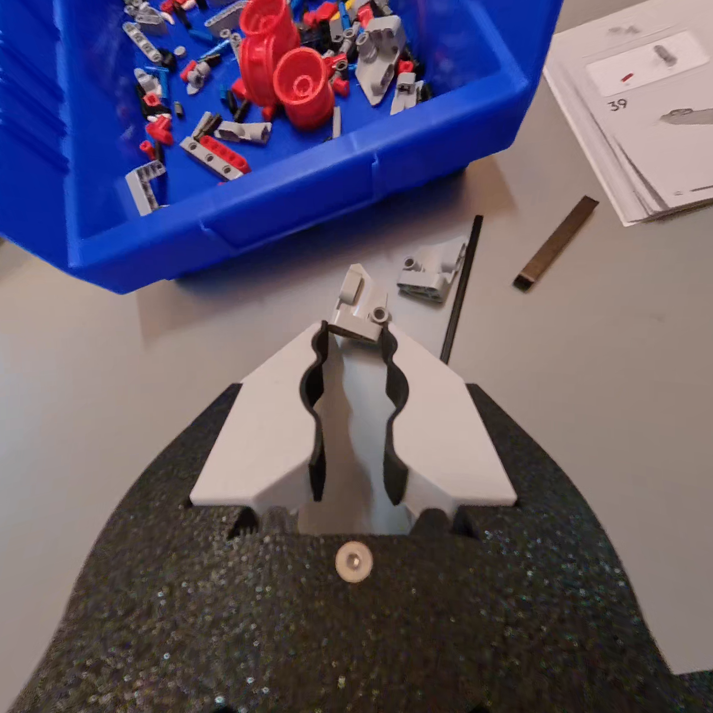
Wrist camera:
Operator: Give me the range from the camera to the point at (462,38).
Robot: about 134 millimetres
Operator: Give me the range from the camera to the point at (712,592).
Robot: about 113 millimetres
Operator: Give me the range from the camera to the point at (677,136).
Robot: about 148 millimetres
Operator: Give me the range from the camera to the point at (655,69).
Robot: about 158 millimetres
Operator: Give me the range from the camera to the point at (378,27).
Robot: about 169 millimetres
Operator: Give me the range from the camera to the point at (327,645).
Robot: about 41 millimetres
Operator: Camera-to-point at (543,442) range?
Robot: about 133 millimetres
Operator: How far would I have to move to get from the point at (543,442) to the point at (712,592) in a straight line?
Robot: about 75 millimetres
